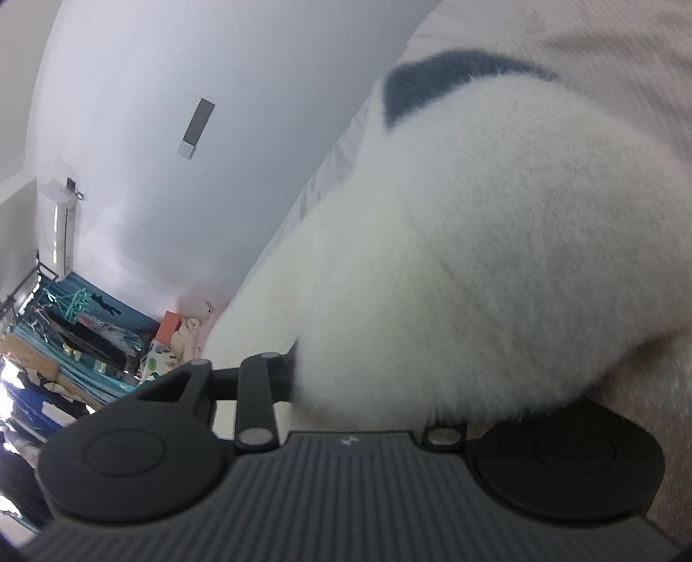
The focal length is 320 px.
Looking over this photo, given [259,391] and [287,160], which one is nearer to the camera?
[259,391]

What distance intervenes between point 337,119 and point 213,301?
4.655ft

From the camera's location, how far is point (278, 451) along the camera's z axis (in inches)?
2.13

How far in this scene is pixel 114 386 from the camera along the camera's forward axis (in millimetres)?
1409

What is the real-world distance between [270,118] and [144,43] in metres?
0.85

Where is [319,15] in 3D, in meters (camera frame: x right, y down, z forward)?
(-0.149, -1.144, 1.091)

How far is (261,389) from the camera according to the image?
0.08m

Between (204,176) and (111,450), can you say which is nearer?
(111,450)

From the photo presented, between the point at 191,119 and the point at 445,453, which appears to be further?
the point at 191,119

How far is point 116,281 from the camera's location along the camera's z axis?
192.4 centimetres

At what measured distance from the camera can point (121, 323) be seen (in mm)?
1727

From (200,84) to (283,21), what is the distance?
0.50 m

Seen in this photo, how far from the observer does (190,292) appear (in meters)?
1.98

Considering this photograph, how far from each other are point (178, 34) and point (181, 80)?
0.841 ft

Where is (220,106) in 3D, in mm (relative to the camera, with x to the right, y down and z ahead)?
(-645, -805, 1323)

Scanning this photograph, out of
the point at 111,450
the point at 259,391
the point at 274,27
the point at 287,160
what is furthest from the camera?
the point at 287,160

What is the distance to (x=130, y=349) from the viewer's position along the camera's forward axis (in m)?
1.63

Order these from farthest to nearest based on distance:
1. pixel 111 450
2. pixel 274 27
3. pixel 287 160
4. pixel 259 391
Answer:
pixel 287 160, pixel 274 27, pixel 259 391, pixel 111 450

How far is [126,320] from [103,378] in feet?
1.68

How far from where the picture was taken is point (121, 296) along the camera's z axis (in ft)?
6.58

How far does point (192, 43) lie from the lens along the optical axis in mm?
1110

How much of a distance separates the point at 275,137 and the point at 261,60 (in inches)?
15.73

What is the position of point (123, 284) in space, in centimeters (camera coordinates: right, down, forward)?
(-169.2, 9.3, 193.9)
